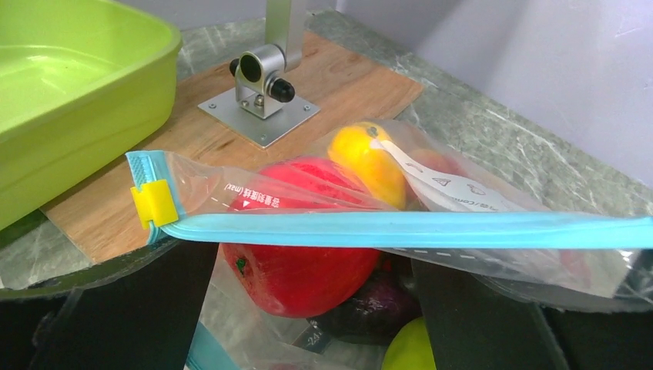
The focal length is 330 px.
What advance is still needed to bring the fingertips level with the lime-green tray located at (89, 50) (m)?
0.281

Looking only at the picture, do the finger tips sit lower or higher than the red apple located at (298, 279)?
higher

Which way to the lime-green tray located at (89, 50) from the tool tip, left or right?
left

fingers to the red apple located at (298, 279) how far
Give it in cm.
2.4

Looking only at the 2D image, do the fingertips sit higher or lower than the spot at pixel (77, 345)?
higher

